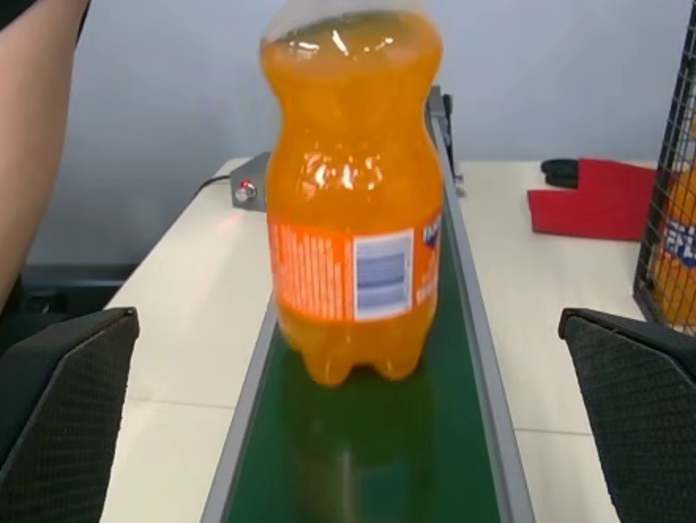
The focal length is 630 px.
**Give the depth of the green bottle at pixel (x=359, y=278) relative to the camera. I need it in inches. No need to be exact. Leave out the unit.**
Not found

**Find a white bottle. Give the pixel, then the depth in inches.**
White bottle not visible

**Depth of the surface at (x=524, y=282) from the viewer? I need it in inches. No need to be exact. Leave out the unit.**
17

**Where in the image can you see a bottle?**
(x=355, y=195)

